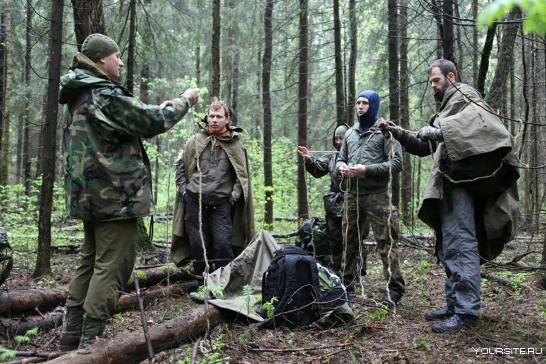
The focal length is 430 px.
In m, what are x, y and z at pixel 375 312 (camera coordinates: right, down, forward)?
(0.99, 1.26, 4.16)

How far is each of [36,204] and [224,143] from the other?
1135cm

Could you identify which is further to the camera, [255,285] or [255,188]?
[255,188]

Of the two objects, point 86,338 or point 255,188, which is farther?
point 255,188

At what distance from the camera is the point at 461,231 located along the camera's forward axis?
3734mm

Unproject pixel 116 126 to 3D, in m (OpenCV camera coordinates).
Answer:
(-1.17, -0.41, 3.22)

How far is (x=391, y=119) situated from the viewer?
8.48 metres

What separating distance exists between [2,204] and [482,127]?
44.6 ft

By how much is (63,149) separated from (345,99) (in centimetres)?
973

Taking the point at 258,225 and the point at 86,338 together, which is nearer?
the point at 86,338

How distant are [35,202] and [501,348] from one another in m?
14.5

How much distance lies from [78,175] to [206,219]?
2194 millimetres

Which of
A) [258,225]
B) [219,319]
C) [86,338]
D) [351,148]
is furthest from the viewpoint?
[258,225]

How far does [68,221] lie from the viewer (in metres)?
13.0

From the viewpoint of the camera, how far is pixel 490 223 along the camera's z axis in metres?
3.79

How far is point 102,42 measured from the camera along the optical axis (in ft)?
11.3

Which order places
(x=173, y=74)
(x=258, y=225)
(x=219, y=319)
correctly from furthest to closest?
(x=173, y=74) > (x=258, y=225) > (x=219, y=319)

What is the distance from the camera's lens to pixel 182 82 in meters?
18.8

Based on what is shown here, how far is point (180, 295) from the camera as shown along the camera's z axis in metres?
5.10

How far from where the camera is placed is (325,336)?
3744mm

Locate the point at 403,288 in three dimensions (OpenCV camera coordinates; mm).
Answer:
(1423, 1153, 4684)

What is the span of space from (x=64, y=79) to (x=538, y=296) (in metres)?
5.15
